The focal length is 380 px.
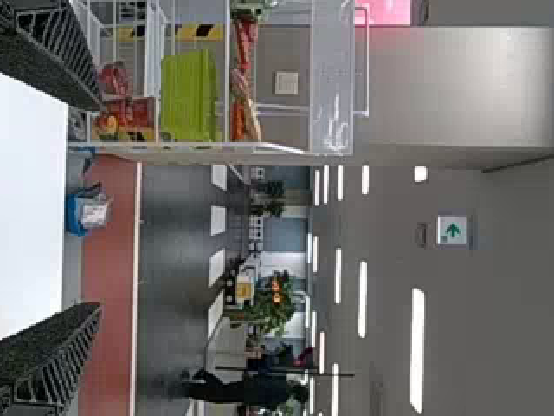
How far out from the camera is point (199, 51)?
145.9 cm

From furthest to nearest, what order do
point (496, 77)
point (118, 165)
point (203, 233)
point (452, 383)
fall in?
point (203, 233)
point (452, 383)
point (118, 165)
point (496, 77)

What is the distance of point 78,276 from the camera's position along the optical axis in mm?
2094

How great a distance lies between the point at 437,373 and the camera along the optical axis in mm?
3691

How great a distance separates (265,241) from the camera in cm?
1025.9

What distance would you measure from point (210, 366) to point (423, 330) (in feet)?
13.52

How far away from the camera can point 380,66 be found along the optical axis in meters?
2.14

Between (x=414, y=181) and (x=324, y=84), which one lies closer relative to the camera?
(x=324, y=84)

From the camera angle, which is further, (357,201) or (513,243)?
(357,201)

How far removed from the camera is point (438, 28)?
216.5 cm

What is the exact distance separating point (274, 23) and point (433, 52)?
919 millimetres

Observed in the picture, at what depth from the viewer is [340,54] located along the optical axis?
5.473 feet

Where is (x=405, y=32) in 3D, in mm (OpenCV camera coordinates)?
(728, -998, 2162)

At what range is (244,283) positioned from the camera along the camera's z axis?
9.05m

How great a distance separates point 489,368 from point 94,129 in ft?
10.05

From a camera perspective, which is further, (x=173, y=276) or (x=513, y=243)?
(x=173, y=276)

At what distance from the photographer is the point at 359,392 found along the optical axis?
6.72m

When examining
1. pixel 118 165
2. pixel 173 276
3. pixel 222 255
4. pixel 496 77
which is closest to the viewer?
pixel 496 77

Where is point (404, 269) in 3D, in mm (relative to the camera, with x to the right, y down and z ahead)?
(1540, 748, 4670)

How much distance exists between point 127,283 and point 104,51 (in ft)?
5.64

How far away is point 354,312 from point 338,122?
622.7 cm

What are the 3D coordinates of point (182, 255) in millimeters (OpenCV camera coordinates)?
(-1219, 614, 4769)

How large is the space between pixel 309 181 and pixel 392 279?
5472 mm
